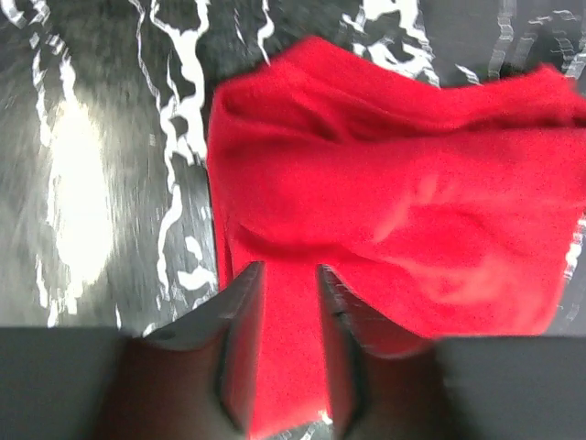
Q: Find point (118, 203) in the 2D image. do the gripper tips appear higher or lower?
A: lower
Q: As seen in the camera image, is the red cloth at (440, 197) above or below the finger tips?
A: above
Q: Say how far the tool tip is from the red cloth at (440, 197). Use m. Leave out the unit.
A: 0.109
